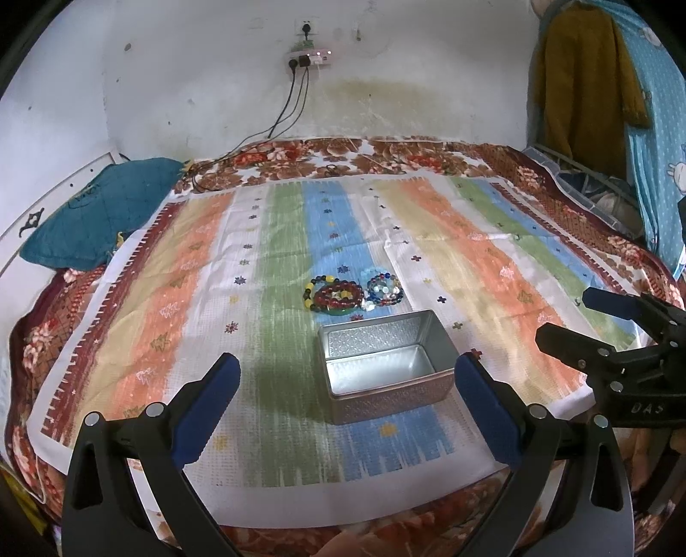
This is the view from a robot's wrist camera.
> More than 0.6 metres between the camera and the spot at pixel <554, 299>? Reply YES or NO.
NO
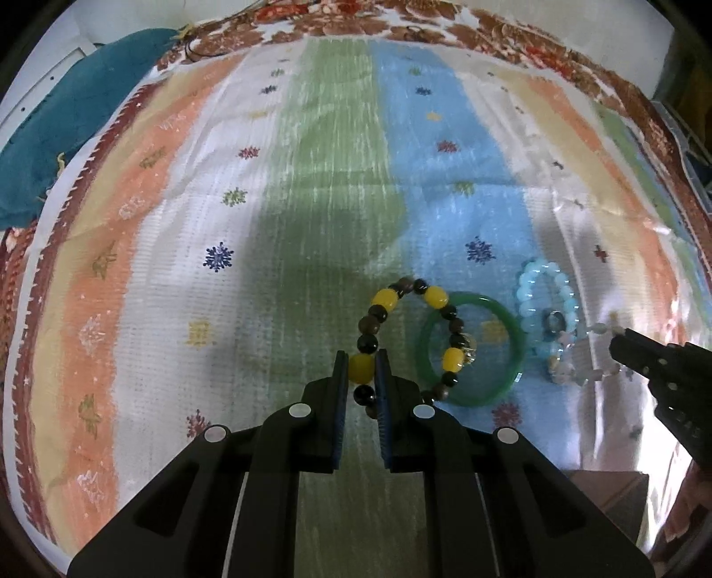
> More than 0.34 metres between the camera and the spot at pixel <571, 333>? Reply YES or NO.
NO
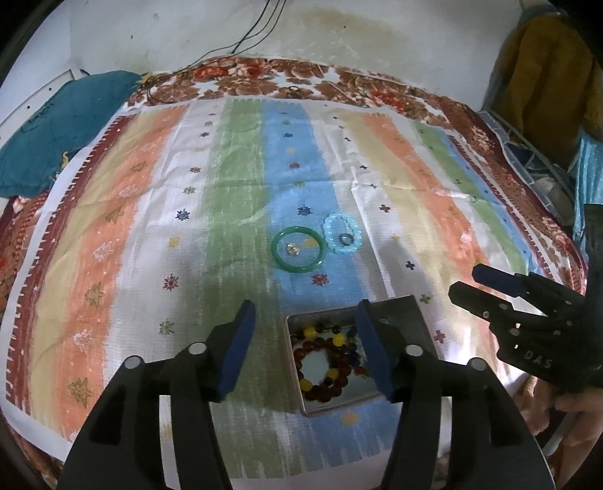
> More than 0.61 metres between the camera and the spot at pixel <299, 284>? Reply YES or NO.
NO
